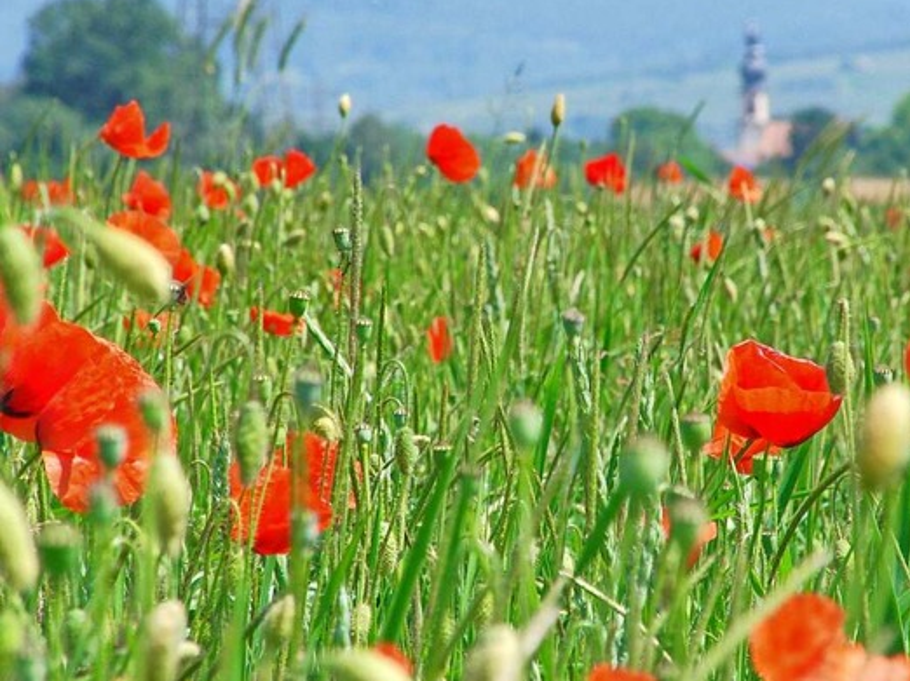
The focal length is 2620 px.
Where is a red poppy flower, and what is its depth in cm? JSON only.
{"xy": [771, 397], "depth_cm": 139.1}
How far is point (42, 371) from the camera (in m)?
1.37
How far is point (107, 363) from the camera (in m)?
1.38
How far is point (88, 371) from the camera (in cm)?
137.2
